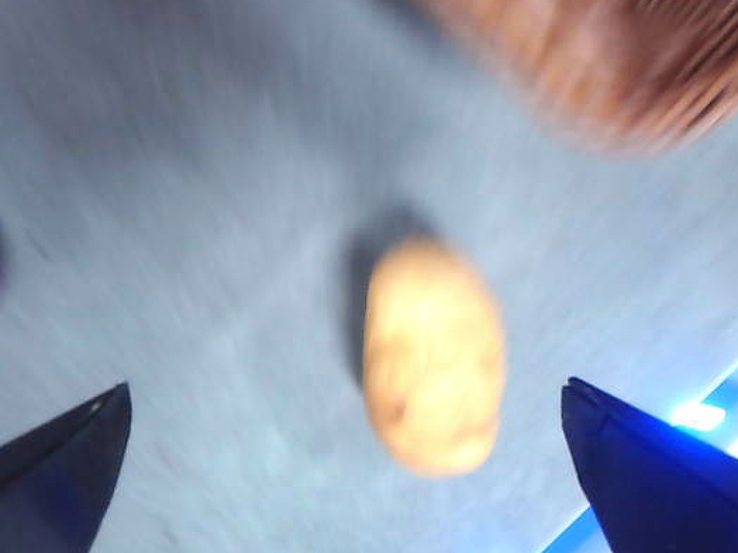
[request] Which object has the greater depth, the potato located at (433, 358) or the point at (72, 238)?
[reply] point at (72, 238)
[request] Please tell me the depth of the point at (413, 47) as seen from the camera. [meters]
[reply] 0.299
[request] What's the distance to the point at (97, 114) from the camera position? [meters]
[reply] 0.285
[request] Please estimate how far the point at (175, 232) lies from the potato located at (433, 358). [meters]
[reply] 0.133
